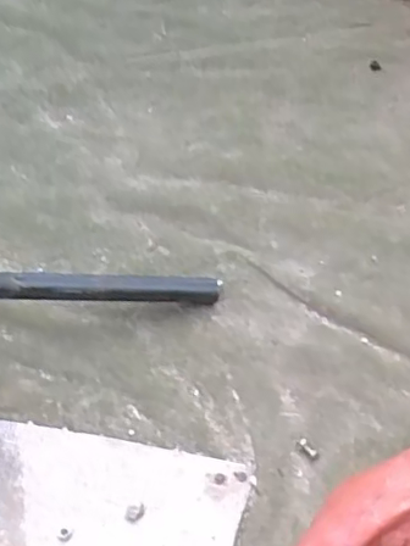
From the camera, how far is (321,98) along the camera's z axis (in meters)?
0.928

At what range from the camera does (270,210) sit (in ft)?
2.704

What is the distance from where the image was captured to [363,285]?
2.386 ft

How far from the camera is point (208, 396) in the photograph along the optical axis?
0.670 meters

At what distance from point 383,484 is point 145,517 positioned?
407 millimetres

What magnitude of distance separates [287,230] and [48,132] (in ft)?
1.069

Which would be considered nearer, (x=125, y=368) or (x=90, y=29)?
(x=125, y=368)

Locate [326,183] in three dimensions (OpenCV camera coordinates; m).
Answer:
(0.140, -0.103, 0.835)

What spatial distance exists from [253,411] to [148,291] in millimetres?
153

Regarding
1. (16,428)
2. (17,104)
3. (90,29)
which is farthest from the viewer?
(90,29)

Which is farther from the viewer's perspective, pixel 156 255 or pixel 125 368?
pixel 156 255

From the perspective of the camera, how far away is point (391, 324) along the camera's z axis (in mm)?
701

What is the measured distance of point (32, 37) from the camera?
103.3 centimetres

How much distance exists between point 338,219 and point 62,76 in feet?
1.377

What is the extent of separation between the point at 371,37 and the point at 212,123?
11.61 inches

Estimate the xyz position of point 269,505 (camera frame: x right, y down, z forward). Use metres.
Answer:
(0.054, 0.196, 0.601)

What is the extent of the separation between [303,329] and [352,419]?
4.32 inches

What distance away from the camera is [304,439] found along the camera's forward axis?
2.089 feet

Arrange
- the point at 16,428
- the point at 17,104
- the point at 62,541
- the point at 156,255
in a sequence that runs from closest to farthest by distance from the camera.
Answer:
the point at 62,541 < the point at 16,428 < the point at 156,255 < the point at 17,104

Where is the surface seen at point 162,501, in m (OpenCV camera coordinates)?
(-0.035, 0.190, 0.601)

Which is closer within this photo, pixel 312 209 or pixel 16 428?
pixel 16 428

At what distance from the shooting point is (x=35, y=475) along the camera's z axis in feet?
2.039

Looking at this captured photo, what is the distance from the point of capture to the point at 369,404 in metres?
0.654
